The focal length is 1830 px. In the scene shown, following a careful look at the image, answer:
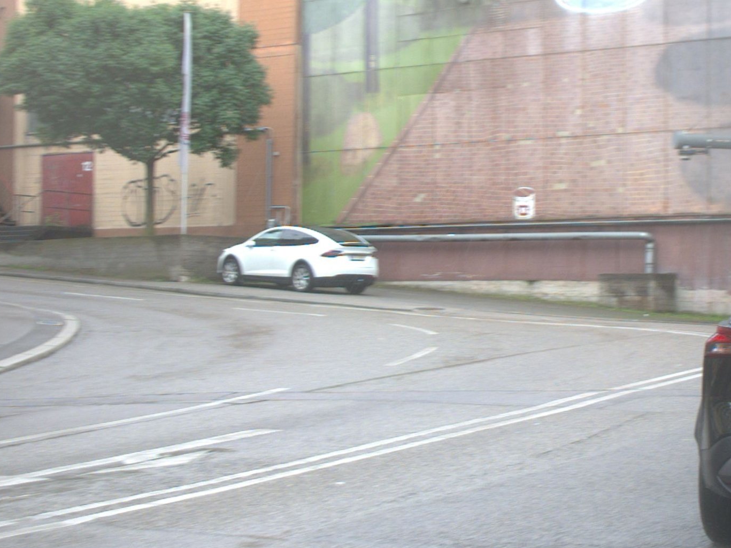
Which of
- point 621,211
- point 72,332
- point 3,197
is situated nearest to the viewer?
point 72,332

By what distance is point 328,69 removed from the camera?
184 ft

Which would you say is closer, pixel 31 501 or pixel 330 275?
pixel 31 501

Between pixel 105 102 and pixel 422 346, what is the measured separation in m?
28.5

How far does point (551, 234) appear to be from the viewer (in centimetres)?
5074

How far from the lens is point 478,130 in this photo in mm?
52690

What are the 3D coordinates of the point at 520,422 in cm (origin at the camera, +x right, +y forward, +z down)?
(122, 1446, 116)

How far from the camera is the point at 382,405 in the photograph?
1616 centimetres

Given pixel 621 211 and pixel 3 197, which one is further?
pixel 3 197

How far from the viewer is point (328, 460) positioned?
1245 centimetres

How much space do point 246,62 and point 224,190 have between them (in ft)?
25.3

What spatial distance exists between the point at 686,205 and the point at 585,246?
315 cm

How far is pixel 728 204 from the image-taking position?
157 feet

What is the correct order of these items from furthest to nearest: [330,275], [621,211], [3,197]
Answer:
[3,197] → [621,211] → [330,275]

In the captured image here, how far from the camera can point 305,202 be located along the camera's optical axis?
56.3 m

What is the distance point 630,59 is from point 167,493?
4001 cm

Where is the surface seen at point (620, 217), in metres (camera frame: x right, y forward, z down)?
(6.84, 49.10, -1.52)

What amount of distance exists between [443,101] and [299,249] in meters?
8.51

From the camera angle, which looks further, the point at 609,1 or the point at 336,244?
the point at 609,1

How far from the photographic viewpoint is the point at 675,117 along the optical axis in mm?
48669

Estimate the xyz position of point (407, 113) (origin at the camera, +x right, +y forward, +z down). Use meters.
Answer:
(1.23, 54.15, -4.73)

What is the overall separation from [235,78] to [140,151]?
332cm

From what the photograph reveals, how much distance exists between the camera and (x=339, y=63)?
55.8 meters
